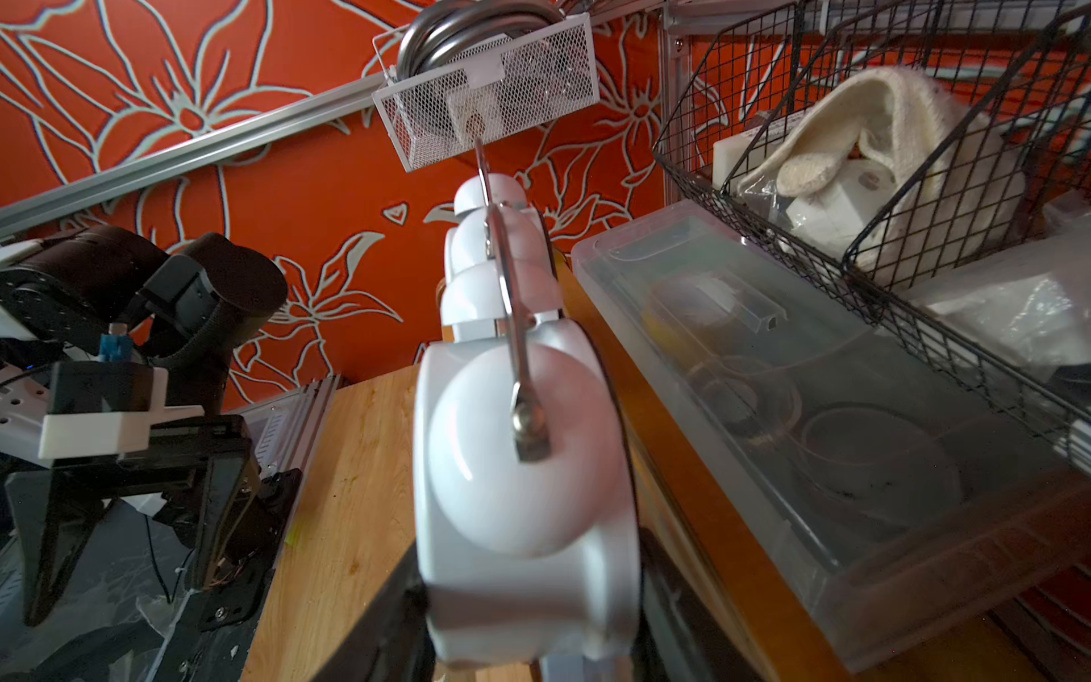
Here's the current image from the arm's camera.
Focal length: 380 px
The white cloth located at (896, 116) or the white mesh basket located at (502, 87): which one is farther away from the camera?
white mesh basket

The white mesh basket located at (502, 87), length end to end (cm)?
25.0

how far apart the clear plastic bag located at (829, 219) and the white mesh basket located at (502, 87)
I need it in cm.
36.2

